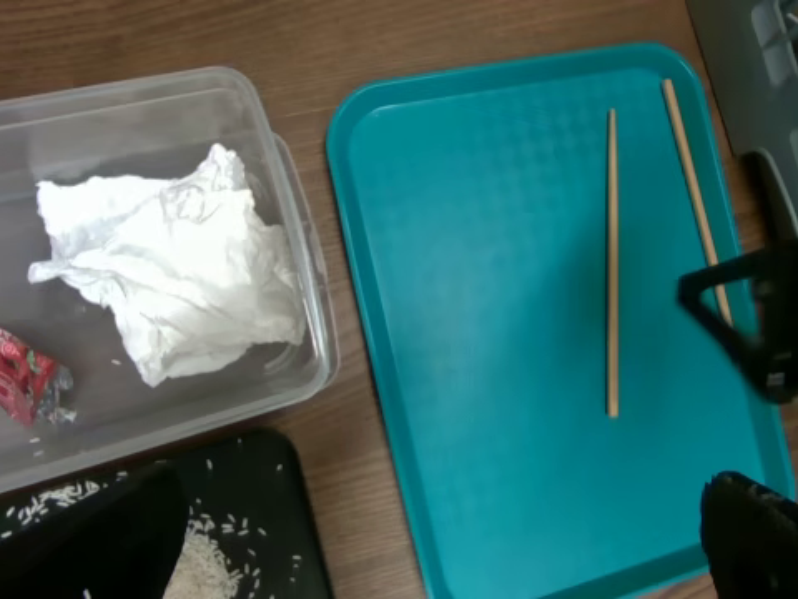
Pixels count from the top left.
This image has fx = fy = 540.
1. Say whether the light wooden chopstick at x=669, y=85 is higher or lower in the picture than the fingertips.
higher
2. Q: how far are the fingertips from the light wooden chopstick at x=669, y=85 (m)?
approximately 0.445 metres
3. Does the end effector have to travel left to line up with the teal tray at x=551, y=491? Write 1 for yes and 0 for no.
0
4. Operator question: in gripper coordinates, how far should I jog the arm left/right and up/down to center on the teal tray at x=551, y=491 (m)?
0.079 metres right, 0.237 metres down
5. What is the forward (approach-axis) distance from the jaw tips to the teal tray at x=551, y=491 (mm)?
approximately 233 millimetres
